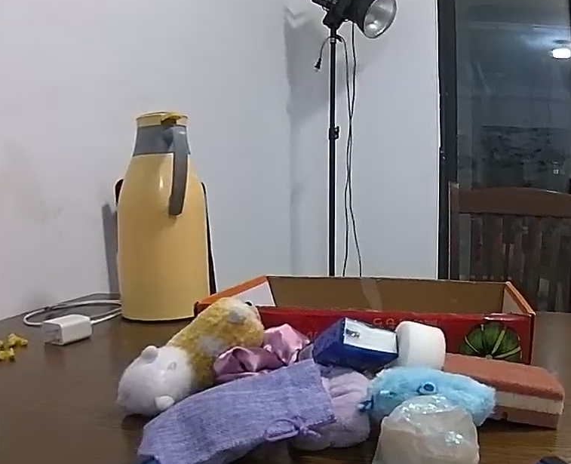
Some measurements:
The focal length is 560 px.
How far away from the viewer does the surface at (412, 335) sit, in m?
That's 0.418 metres.
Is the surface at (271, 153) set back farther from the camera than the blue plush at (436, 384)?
yep
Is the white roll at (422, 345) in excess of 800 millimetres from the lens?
nope
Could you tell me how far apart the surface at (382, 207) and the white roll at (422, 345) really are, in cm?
183.9 centimetres or so.
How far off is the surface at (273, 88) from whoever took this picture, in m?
About 2.122 metres.
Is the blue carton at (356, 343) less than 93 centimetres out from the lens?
yep
